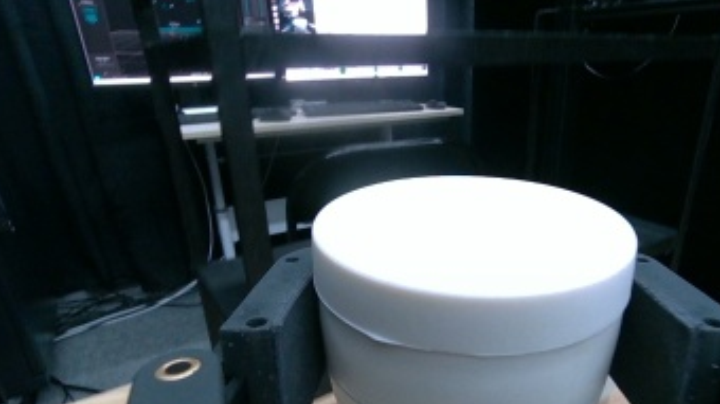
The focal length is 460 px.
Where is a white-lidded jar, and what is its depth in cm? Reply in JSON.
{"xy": [473, 267], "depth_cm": 6.5}
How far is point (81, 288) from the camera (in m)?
1.87
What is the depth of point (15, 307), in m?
1.13
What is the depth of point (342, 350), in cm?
7.4
